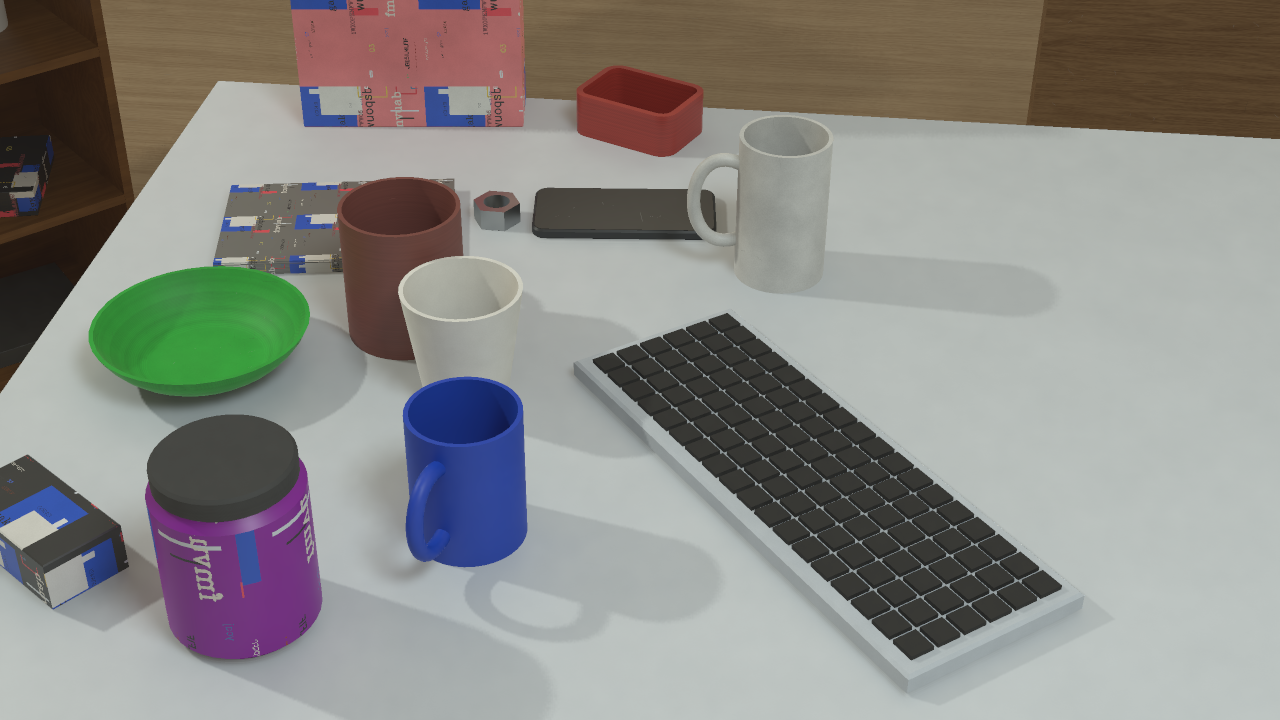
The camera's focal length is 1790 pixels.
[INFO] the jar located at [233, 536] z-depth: 94.0 cm
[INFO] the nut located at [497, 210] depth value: 138.1 cm
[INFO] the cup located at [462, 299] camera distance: 120.8 cm
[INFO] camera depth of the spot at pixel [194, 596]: 96.5 cm
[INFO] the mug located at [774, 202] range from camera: 127.4 cm
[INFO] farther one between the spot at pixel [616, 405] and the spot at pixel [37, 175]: the spot at pixel [37, 175]
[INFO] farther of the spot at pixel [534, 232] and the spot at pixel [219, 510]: the spot at pixel [534, 232]
